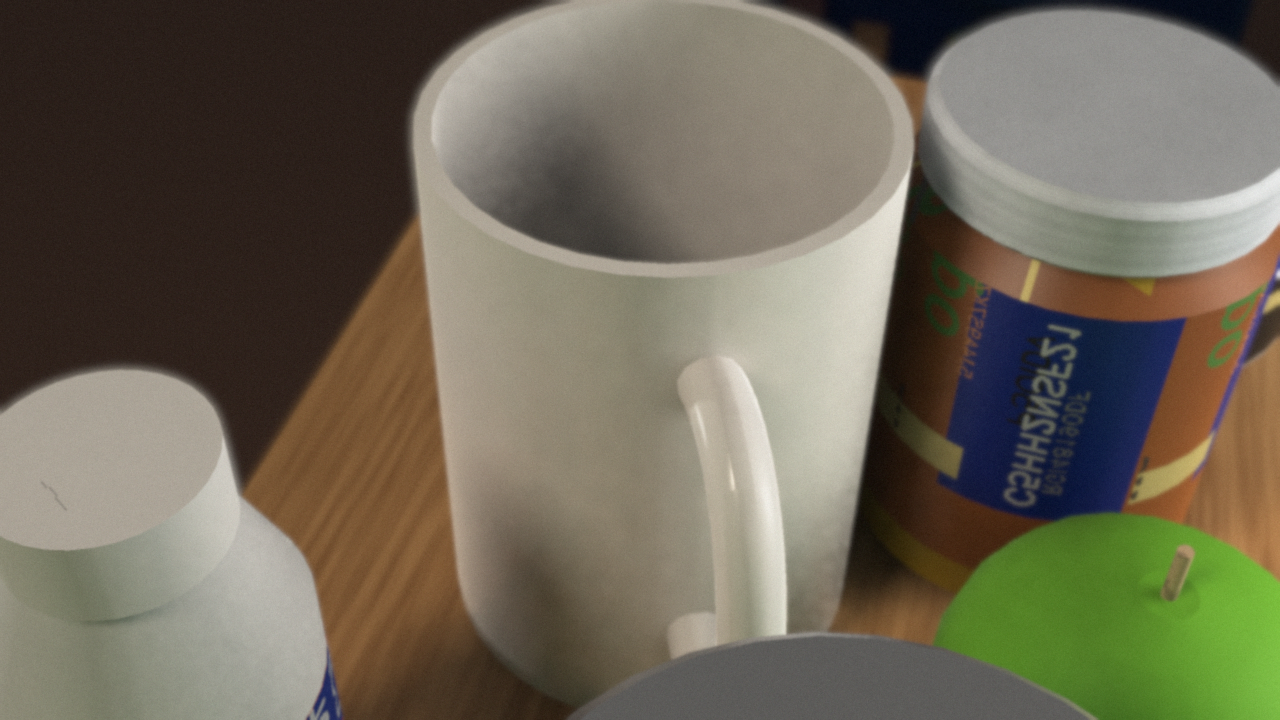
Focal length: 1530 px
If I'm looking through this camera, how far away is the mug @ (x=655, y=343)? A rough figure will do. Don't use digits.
two hundred twenty millimetres
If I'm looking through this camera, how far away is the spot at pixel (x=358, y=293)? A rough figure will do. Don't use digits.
two thousand one hundred eighty millimetres
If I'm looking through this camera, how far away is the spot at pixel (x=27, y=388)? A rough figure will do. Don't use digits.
two thousand twenty-nine millimetres
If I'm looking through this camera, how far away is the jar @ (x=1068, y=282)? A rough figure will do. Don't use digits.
two hundred forty-seven millimetres
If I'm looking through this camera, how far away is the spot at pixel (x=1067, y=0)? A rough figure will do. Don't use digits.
two thousand fifty-nine millimetres
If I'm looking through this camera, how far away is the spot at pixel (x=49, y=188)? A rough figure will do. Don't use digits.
two thousand three hundred fifty-two millimetres
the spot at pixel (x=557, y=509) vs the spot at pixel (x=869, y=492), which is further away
the spot at pixel (x=869, y=492)
